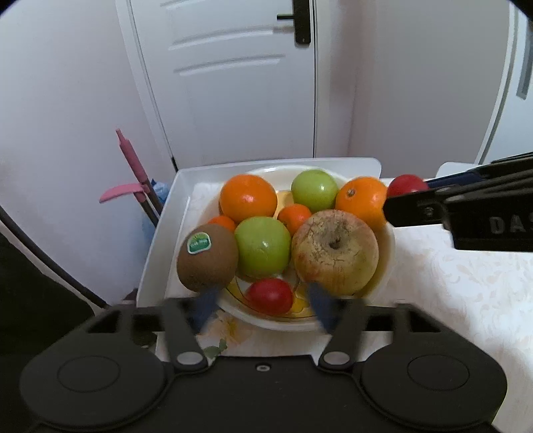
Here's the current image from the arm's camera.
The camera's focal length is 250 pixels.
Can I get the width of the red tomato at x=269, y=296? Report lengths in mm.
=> 38
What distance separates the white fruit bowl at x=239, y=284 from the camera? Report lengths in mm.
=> 228
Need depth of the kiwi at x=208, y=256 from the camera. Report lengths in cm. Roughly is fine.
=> 17
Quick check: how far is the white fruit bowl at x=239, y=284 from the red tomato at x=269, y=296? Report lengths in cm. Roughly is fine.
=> 5
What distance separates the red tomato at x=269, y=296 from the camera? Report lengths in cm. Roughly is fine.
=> 19
